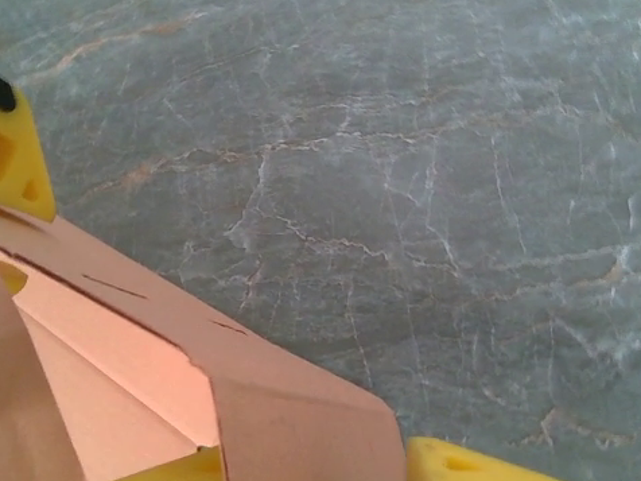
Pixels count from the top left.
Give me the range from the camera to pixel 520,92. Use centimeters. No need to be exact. Approximately 20 centimeters
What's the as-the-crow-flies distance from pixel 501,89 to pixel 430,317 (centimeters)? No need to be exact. Approximately 10 centimeters
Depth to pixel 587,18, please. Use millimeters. Approximately 212 millimeters
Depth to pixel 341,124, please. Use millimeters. Approximately 221 millimeters
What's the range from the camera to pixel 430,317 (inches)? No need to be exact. Approximately 7 inches
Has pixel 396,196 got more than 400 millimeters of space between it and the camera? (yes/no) No
